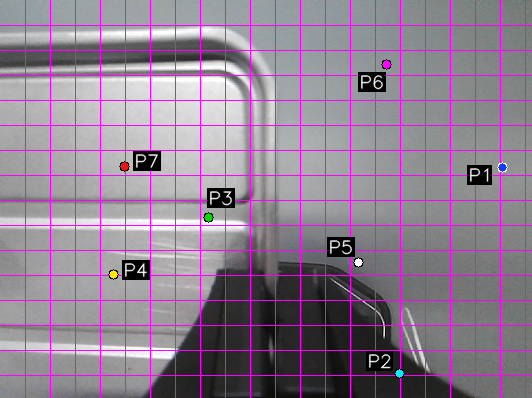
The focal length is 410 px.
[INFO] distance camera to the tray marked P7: 126 millimetres
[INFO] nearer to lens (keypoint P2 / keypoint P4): Keypoint P2
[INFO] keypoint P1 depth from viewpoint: 949 millimetres
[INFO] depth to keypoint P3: 129 millimetres
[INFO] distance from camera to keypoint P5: 992 millimetres
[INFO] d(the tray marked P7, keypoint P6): 905 millimetres
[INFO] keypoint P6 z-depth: 930 millimetres
